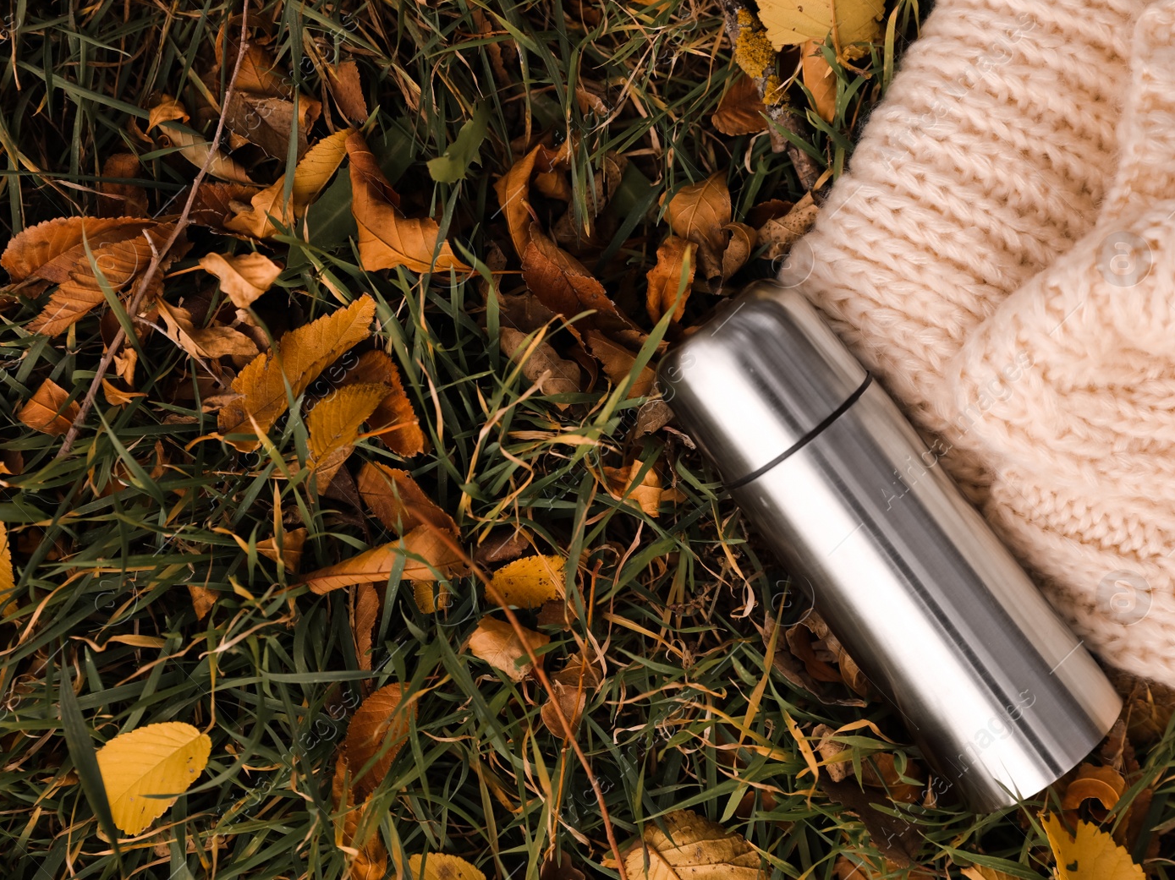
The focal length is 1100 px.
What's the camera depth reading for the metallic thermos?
45.1 centimeters or so.
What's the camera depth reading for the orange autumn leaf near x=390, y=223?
47.7 centimeters or so.
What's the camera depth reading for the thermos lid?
43.9 centimeters or so.
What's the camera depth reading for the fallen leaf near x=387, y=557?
47.5 centimeters or so.
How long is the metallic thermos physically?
My estimate is 23.5 centimeters.
